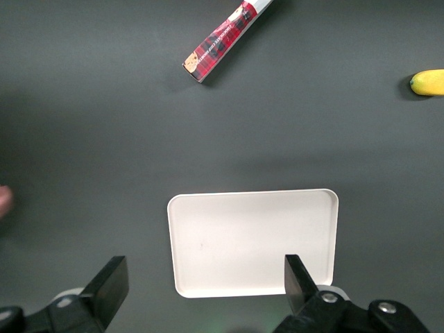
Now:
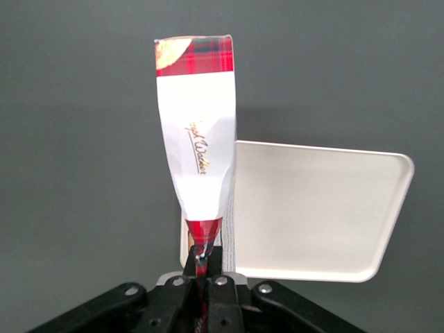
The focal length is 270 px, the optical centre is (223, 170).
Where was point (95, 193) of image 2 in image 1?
[97, 243]
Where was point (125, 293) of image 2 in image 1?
on the gripper
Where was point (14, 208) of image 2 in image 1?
[38, 261]
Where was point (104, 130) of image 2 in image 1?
[100, 197]
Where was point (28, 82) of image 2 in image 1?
[46, 170]
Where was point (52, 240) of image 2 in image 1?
[67, 284]
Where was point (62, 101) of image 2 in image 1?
[70, 180]
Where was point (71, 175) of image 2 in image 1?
[78, 232]
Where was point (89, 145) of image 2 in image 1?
[90, 208]
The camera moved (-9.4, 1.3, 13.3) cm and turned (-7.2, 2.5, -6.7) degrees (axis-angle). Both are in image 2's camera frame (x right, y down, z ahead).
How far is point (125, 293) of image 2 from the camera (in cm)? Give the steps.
In image 1: it moves with the camera, so can't triangulate
Estimated depth ≈ 10.6 cm
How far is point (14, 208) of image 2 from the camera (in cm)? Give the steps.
In image 1: (38, 261)
Lens distortion: small
Corrected for the turn = (38, 261) rotated by (7.2, -2.5, 6.7) degrees = (18, 204)
Parallax in x = 18 − 14 = 4 px, too small to triangulate
Estimated depth ≈ 40.4 cm
